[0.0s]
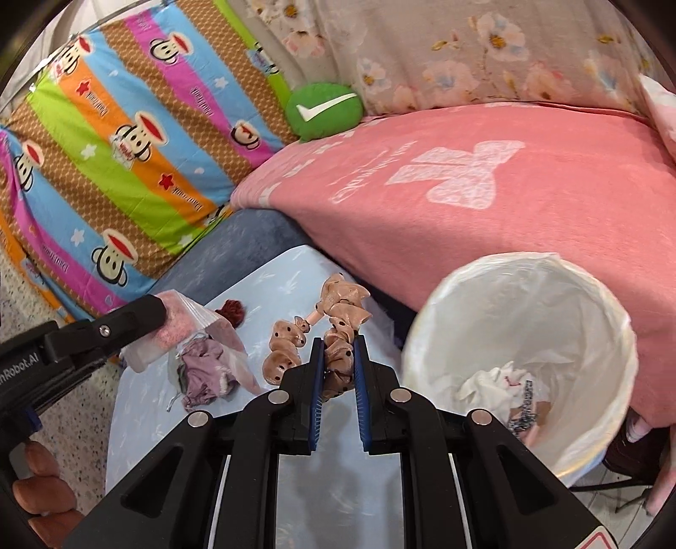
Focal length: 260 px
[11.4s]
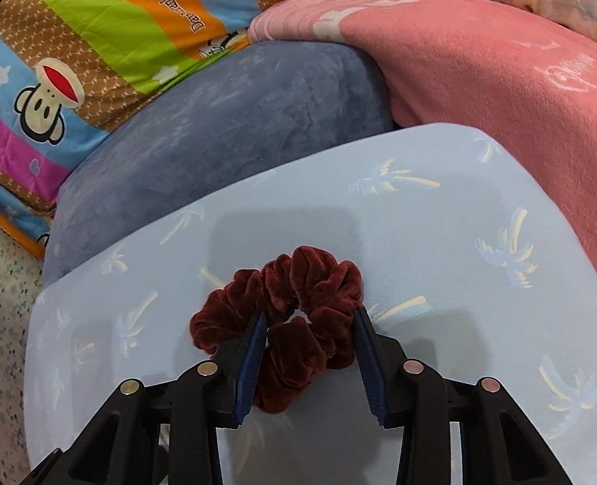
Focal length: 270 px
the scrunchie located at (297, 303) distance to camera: 11.6 cm
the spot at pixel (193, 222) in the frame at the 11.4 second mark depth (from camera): 20.0 cm
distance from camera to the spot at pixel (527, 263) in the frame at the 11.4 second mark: 10.5 cm
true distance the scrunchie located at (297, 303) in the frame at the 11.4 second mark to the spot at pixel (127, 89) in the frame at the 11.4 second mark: 67.8 cm
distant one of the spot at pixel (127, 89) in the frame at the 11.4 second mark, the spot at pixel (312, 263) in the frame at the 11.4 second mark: the spot at pixel (127, 89) in the frame at the 11.4 second mark
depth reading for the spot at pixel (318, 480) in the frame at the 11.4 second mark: 8.5 cm
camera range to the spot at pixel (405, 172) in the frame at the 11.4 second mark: 16.3 cm
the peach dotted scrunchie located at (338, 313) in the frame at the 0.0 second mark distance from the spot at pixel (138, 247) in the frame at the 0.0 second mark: 101.2 cm
